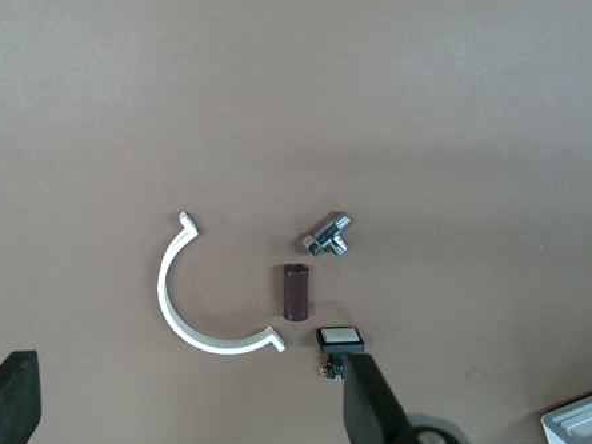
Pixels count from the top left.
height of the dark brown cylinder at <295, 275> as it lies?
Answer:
0.8 inches
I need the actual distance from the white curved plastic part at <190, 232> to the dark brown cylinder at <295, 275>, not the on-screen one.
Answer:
5.1 inches
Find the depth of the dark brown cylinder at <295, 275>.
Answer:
23.3 inches
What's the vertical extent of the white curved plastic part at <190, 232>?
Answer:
0.8 inches
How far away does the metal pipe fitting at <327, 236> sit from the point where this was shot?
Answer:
23.2 inches
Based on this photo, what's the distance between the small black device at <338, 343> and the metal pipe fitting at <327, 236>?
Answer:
5.0 inches
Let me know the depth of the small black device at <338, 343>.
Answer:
23.7 inches
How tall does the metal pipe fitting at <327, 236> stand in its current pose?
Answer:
0.7 inches
